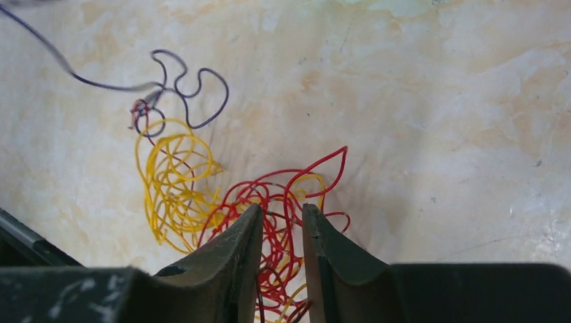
The range offset of pixel <96, 29> beyond pixel <373, 55> is 5.1 inches.
Taking depth into account, pixel <192, 163> and pixel <96, 29> are 7.5 inches apart.
By my estimate, pixel <520, 44> is 6.1 inches from the camera.
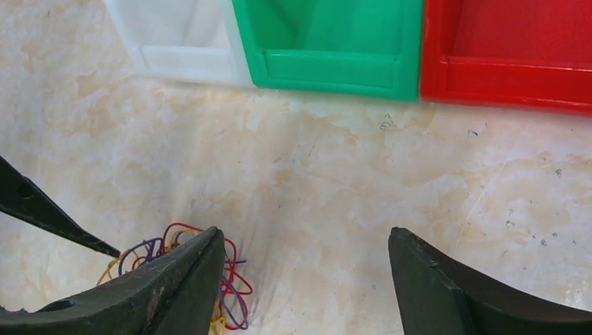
The range offset of pixel <564, 91> beyond pixel <559, 319> is 5.4 inches.
Taking depth into account, pixel <18, 15> and pixel <564, 91> are 23.6 inches apart.
By my estimate, pixel <204, 151> is 12.8 inches from the camera.
